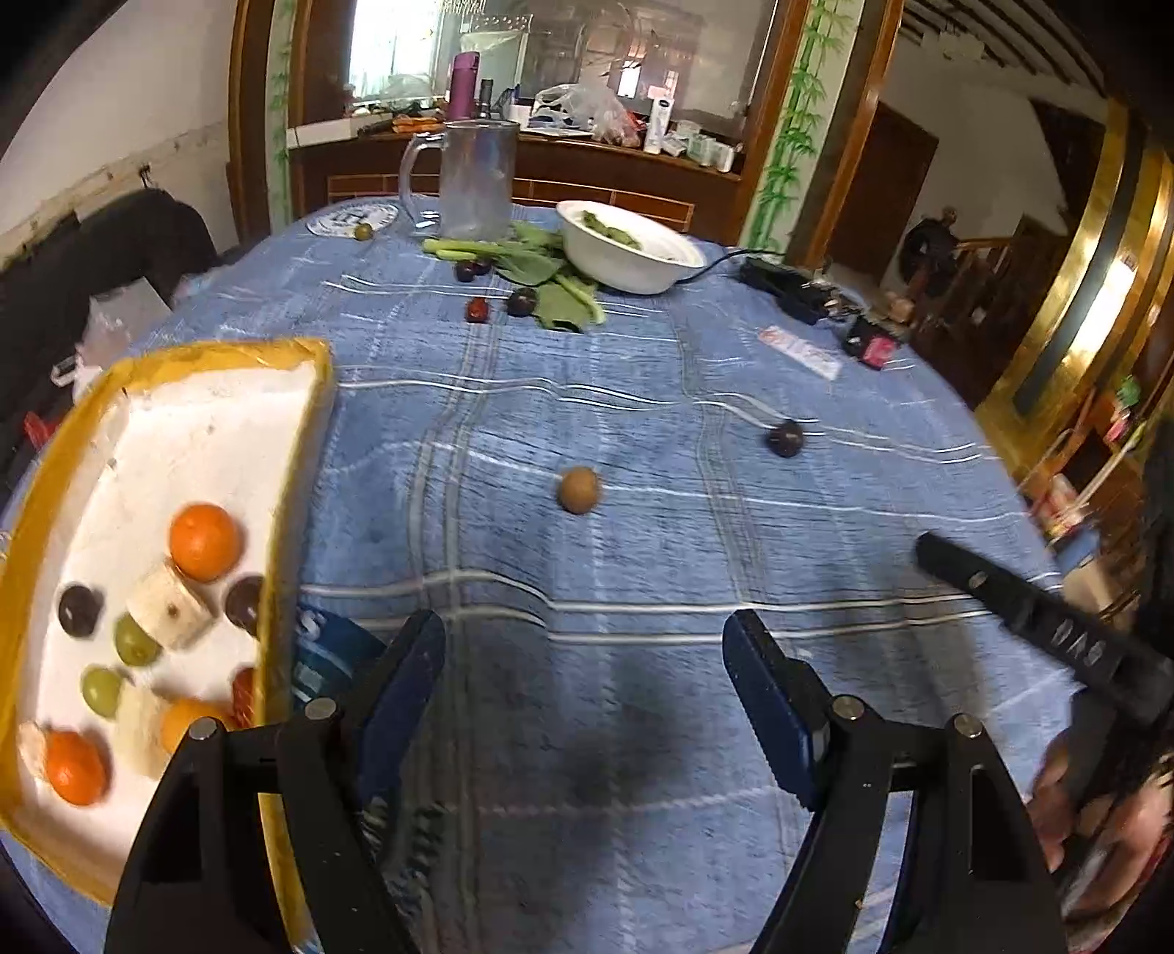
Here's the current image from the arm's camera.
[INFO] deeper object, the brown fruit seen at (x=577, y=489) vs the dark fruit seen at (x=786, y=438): dark fruit
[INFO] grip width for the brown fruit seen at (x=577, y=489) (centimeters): 2.2
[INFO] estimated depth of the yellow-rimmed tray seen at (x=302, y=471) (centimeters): 17.4
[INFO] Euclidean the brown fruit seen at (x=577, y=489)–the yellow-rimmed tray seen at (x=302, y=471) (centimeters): 12.9
